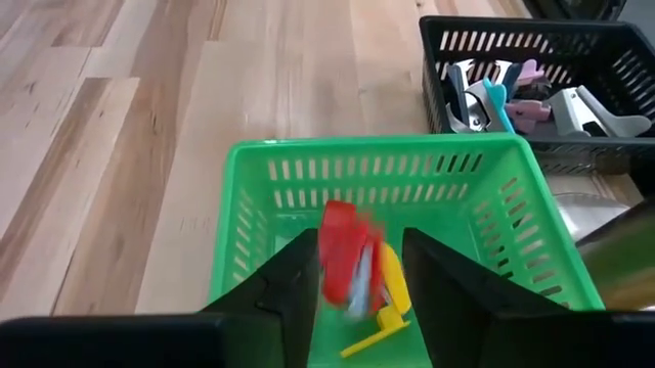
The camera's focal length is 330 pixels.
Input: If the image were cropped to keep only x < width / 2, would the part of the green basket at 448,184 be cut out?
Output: yes
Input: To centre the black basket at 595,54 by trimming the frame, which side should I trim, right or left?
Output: left
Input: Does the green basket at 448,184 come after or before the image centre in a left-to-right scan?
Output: after
